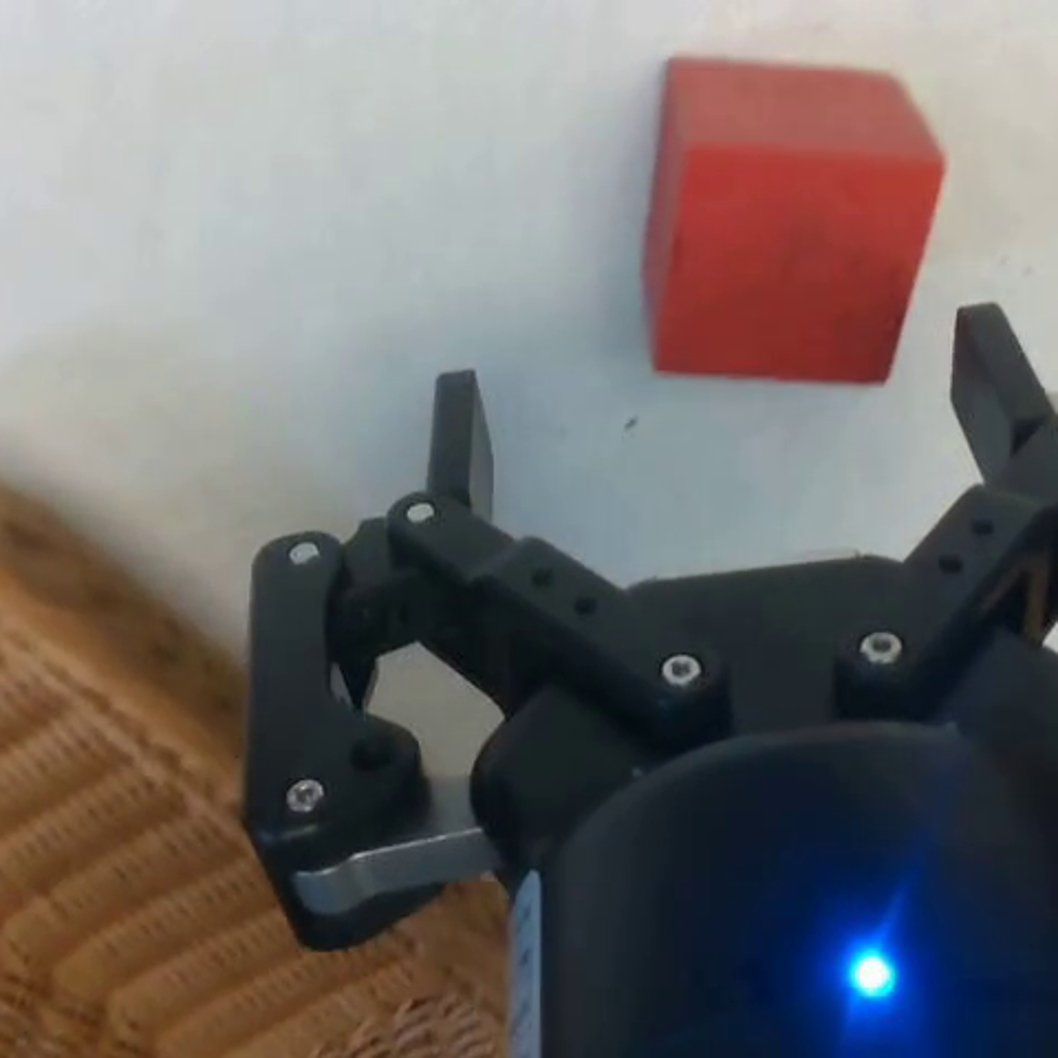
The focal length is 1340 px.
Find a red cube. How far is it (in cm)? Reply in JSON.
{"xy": [799, 177], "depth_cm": 24.7}
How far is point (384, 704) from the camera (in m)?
0.395
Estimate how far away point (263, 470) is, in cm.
34.5
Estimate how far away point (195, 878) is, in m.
0.426
